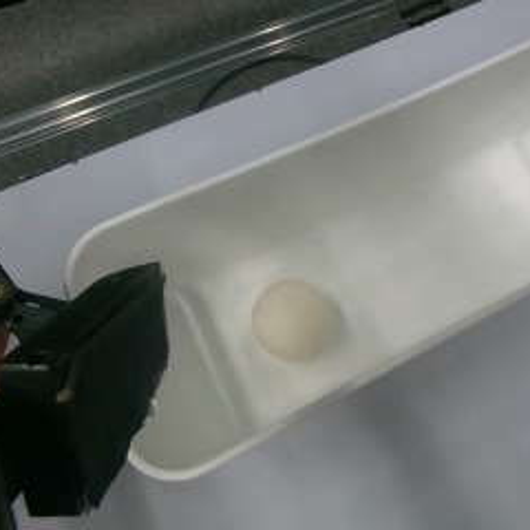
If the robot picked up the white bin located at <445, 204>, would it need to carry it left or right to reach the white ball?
left
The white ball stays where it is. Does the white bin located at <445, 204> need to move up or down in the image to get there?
down
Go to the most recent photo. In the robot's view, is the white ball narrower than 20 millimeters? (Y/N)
N
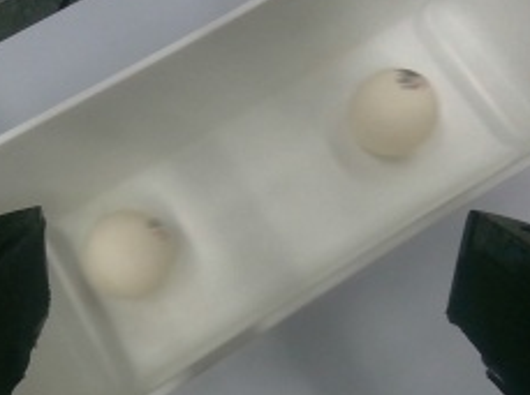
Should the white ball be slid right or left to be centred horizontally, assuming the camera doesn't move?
left
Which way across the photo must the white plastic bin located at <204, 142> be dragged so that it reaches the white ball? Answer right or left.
right
